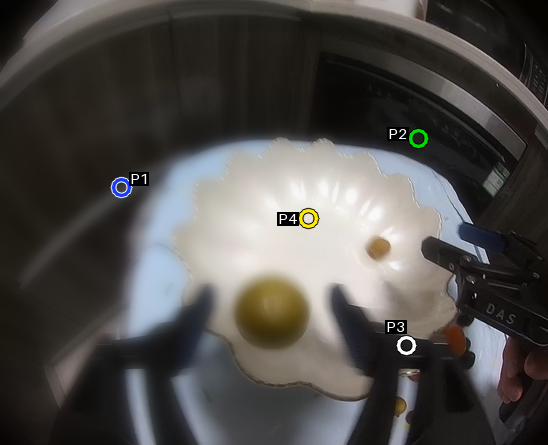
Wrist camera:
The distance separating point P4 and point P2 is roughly 0.407 m.
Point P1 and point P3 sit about 0.503 m from each other.
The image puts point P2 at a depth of 0.385 m.
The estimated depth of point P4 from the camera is 0.259 m.
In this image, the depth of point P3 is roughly 0.059 m.
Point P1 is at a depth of 0.365 m.
